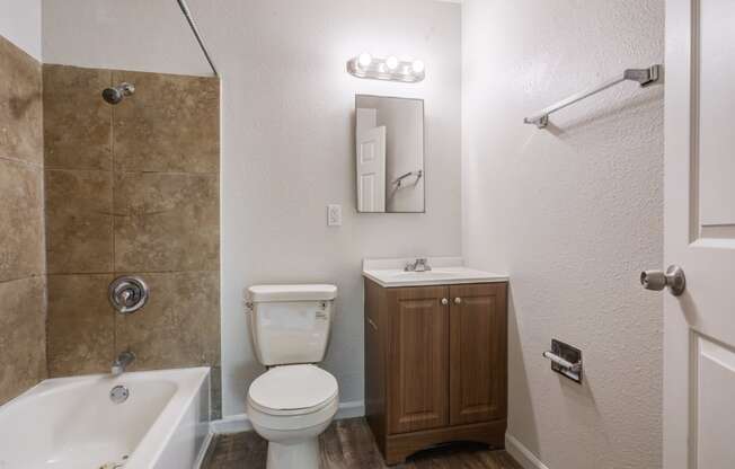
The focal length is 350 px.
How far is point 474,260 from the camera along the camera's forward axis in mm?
2062

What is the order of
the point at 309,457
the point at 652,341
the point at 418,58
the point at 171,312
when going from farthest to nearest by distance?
the point at 418,58 → the point at 171,312 → the point at 309,457 → the point at 652,341

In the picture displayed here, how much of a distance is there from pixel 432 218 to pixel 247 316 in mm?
1209

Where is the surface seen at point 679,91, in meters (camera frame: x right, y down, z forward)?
(0.66, -0.30, 0.75)

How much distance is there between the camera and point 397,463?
1.63 metres

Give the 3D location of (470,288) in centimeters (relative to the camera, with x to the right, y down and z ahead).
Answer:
(49, 26, 168)

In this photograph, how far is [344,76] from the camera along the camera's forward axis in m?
2.01

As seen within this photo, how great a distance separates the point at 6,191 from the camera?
1415 mm

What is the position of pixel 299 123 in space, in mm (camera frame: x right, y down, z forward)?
(-382, -622, 1969)

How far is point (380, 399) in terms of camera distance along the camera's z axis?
1.71 m

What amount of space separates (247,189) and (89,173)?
2.35ft

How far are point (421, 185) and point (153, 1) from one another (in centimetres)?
169

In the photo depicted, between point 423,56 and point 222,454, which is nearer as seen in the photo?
point 222,454

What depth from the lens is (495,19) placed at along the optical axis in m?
1.82

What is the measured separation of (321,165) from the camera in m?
2.00

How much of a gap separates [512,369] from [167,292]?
175 centimetres

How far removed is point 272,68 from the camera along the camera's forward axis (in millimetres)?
1936

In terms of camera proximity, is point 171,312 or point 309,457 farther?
point 171,312

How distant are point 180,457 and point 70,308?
936 millimetres

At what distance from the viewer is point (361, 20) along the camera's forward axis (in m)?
2.04

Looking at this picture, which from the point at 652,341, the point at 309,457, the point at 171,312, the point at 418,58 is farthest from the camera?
the point at 418,58

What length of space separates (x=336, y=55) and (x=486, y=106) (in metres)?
0.89

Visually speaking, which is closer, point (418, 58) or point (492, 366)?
point (492, 366)
